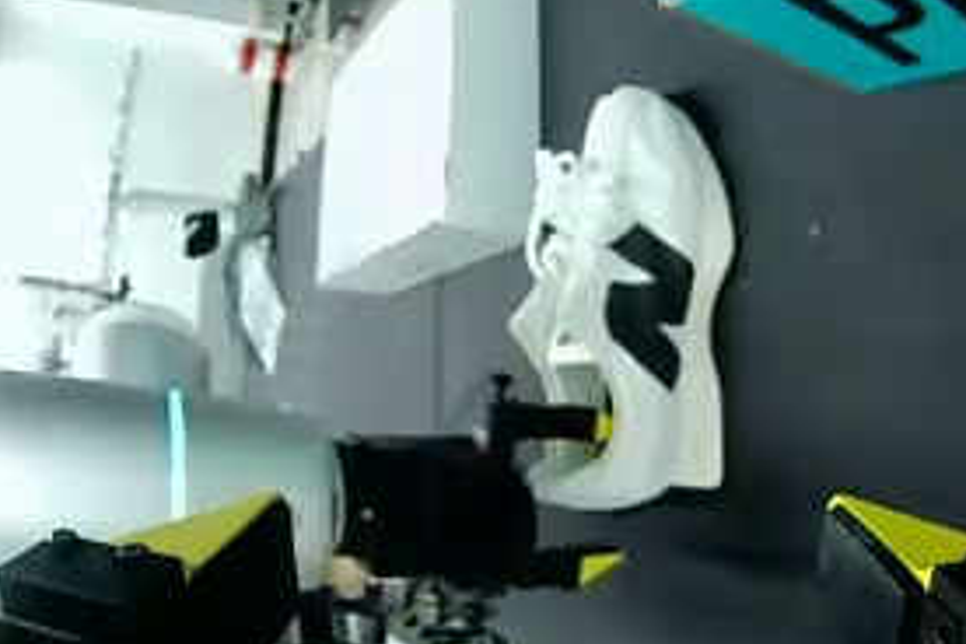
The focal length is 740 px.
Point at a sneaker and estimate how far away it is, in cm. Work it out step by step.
Position in the image: (631, 243)
Edges: (612, 510), (632, 90)
Size in pixels = √((632 - 612)² + (510 - 90)²) = 420 px
Actual size ≈ 27.9 cm
Distance from the camera = focal length · actual size / size in pixels = 740 · 27.9 / 420 = 49.2 cm
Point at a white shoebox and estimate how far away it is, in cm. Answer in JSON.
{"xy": [435, 103], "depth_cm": 66.2}
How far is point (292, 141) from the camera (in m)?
4.505
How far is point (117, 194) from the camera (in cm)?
372.9
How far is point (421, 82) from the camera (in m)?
0.698
